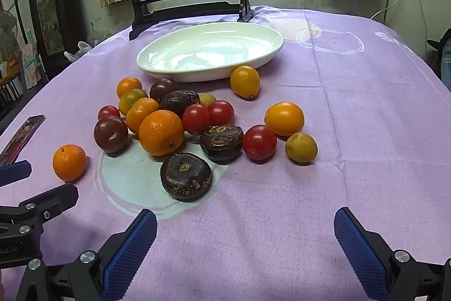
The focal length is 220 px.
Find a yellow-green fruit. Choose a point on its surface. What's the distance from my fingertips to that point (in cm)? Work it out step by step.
Where the fingertips would meet: pixel (248, 208), depth ≈ 12.9 cm
Yellow-green fruit: pixel (300, 145), depth ≈ 18.7 cm
Ahead = object depth - fingertip depth = 18.7 - 12.9 = 5.8 cm
Right of the fingertips ≈ 4.5 cm
Down from the fingertips ≈ -3.8 cm
Total distance = sqrt(ahead^2 + right^2 + down^2) = sqrt(5.8^2 + 4.5^2 + (-3.8)^2) = 8.3 cm
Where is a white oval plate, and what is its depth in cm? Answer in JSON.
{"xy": [200, 53], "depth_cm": 37.7}
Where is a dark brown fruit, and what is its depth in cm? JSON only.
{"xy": [184, 174], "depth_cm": 17.1}
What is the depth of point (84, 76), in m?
0.380
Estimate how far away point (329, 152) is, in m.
0.203
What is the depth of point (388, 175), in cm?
17.5
